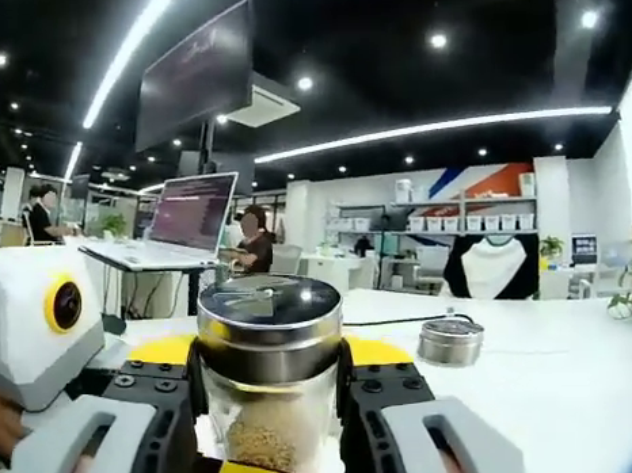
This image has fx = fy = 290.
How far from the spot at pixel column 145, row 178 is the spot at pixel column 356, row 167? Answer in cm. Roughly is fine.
roughly 457 cm
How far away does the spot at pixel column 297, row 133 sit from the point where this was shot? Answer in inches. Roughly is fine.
roughly 188 in
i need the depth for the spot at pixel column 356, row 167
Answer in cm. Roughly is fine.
roughly 594 cm
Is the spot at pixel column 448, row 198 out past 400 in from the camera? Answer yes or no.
no
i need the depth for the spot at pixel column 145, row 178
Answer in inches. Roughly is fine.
roughly 208 in
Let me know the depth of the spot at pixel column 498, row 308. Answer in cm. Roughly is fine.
roughly 79 cm
